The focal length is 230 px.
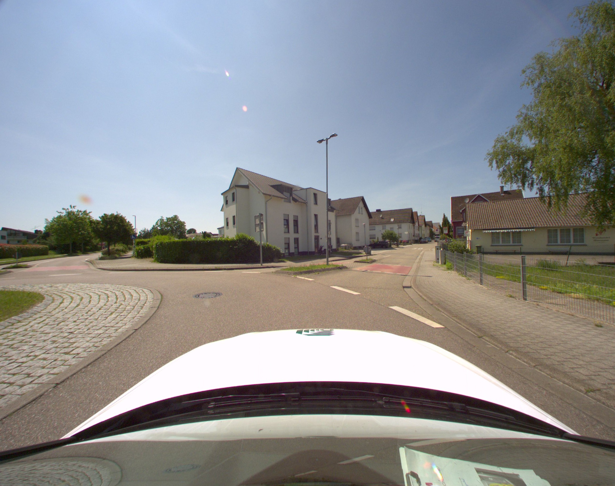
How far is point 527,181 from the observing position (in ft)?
51.1

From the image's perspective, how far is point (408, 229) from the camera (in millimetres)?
70620

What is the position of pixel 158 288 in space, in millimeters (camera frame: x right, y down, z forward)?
(-5240, 1584, 7864)

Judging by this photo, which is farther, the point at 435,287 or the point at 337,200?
the point at 337,200

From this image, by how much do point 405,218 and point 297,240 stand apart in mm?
52572

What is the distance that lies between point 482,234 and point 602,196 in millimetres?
16863

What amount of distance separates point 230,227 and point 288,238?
748 centimetres

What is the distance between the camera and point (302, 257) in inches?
988

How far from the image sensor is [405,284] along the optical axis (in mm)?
9040

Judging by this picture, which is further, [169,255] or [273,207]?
[273,207]

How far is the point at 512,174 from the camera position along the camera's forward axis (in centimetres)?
1566

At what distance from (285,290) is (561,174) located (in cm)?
1520

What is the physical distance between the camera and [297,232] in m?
29.7

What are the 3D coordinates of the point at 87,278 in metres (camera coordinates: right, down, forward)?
(-11.38, 1.87, 11.69)

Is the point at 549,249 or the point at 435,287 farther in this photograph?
the point at 549,249

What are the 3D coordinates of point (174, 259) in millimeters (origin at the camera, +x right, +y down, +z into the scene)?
(-11630, 1465, 19552)

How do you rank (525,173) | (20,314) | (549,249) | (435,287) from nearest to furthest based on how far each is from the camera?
1. (20,314)
2. (435,287)
3. (525,173)
4. (549,249)

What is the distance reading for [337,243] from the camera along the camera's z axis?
45.0m

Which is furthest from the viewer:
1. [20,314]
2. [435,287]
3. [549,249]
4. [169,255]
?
[549,249]

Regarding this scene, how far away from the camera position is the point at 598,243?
2222cm

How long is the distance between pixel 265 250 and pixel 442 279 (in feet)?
47.1

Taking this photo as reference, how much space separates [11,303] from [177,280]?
15.8ft

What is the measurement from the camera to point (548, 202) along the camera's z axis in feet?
47.2
